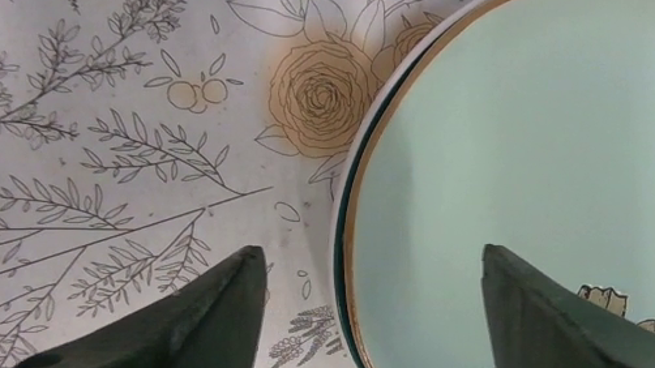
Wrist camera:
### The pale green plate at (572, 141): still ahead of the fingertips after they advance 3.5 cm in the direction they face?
yes

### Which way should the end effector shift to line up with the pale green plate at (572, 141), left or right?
Right.

